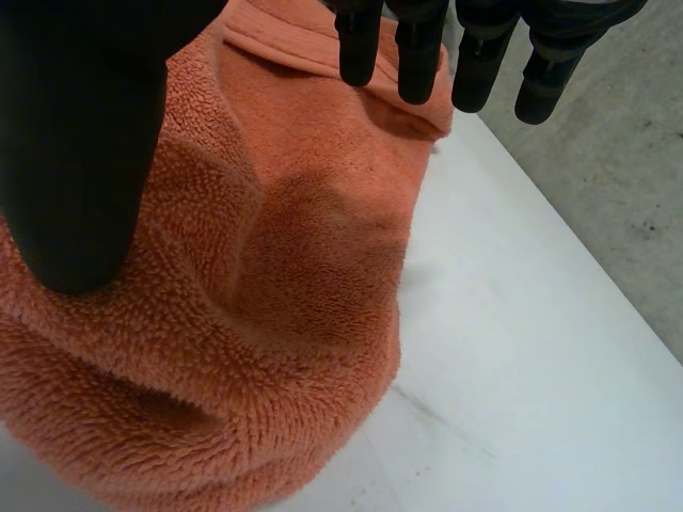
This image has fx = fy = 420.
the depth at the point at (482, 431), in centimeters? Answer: 22.5 cm.
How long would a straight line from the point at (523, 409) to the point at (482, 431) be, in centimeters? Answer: 5.0 cm.
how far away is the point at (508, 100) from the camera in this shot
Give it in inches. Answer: 25.7 in.
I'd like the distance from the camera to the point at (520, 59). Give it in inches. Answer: 25.0 in.
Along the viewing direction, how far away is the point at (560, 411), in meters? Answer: 0.282 m.
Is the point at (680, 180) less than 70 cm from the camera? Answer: Yes.
